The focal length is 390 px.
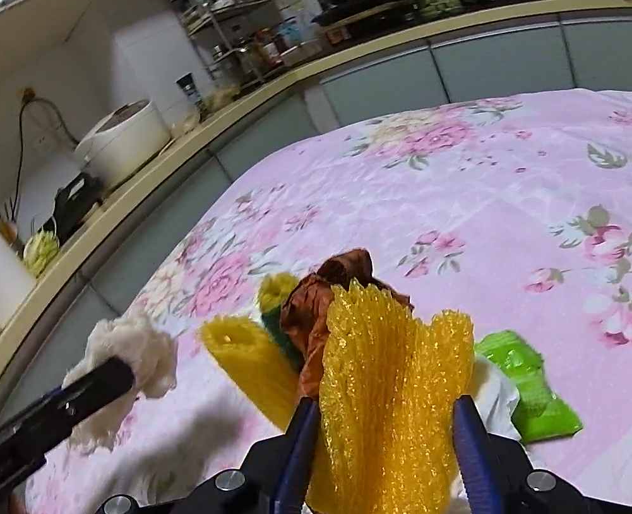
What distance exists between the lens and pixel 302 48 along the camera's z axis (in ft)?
4.362

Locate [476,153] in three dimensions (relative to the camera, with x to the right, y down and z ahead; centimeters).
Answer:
(14.3, -9.9, 32.9)

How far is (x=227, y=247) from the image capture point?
1.374ft

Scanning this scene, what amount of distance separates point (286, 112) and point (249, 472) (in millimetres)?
1171

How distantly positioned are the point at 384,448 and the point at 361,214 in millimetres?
254

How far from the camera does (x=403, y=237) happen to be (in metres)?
0.283

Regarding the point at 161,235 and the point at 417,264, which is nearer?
the point at 417,264

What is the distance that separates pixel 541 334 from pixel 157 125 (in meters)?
1.205

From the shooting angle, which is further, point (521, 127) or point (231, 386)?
point (521, 127)

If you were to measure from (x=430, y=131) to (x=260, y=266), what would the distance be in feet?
0.793

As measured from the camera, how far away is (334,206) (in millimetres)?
376

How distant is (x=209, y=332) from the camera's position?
0.159m

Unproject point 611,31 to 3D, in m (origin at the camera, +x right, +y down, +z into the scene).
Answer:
(0.684, -0.616, 0.641)

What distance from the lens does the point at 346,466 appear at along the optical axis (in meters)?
0.099

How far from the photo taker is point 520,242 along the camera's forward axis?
21.7cm

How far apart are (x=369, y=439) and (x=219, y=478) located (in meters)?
0.049

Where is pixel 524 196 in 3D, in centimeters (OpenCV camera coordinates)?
(14.6, -4.8, 24.9)

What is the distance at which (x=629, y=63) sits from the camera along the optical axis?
0.664m

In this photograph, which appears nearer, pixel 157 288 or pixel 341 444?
pixel 341 444

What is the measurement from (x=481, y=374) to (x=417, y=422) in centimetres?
2.9

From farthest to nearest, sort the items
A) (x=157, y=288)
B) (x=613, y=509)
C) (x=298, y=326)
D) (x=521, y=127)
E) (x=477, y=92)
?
(x=477, y=92) > (x=157, y=288) > (x=521, y=127) > (x=298, y=326) > (x=613, y=509)

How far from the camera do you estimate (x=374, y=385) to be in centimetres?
11.5

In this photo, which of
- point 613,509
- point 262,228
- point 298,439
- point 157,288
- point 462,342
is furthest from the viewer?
point 157,288
